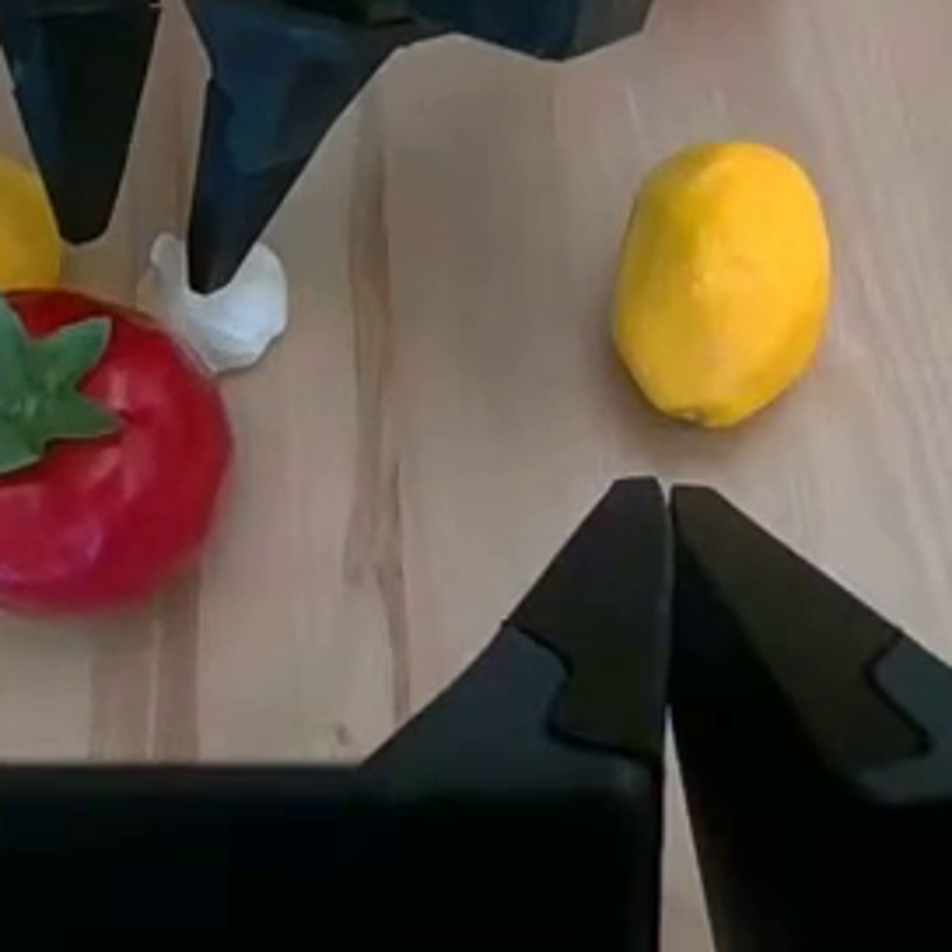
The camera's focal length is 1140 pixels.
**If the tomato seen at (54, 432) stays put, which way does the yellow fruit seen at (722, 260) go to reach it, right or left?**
Left.

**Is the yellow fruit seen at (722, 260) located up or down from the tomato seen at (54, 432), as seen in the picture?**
Up.

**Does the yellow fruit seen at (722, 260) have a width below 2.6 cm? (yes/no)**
No.

